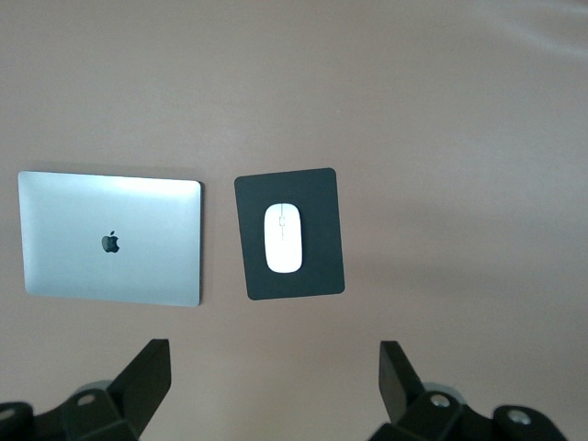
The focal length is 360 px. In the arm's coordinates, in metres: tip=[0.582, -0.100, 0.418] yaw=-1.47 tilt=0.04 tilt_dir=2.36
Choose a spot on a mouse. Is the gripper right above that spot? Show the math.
Mouse: pixel (282, 229)
Where the gripper would land: (298, 234)
Offset right in the picture ≈ -0.025 m
Offset up in the picture ≈ 0.009 m
Picture right, in the arm's axes = (cos(yaw), sin(yaw)) = (cos(-1.47), sin(-1.47)) = (0.101, -0.995)
Picture up, in the arm's axes = (-sin(yaw), cos(yaw)) = (0.995, 0.101)
Move = offset right * picture right + offset up * picture up = -0.025 * (0.101, -0.995) + 0.009 * (0.995, 0.101) = (0.006, 0.026) m
New position = tip + move = (0.582, -0.100) + (0.006, 0.026) = (0.588, -0.074) m
Distance to move = sqrt(0.006^2 + 0.026^2) = 0.027 m
Lined up (within 0.02 m)? 0.027 >= 0.02, so no
